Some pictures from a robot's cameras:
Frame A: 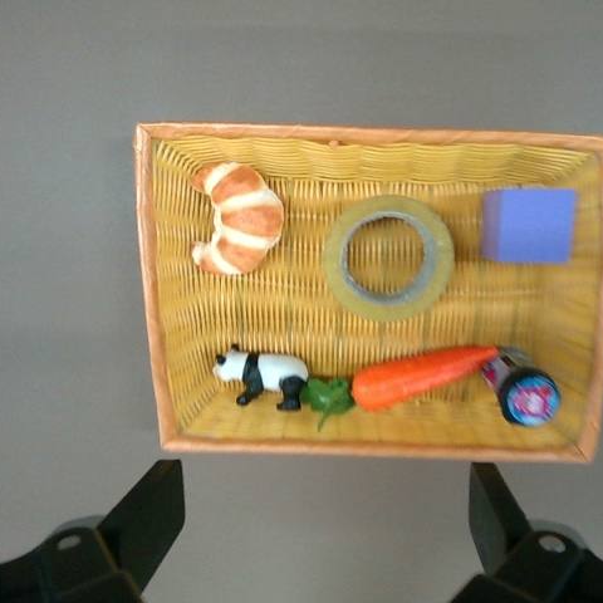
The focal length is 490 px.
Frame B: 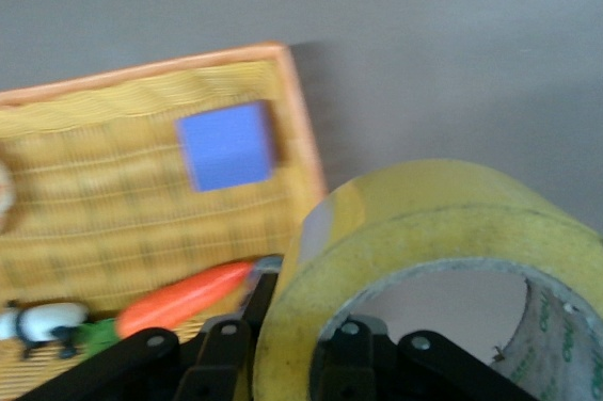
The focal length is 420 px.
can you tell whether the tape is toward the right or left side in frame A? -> right
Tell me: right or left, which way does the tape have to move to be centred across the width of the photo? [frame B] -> left
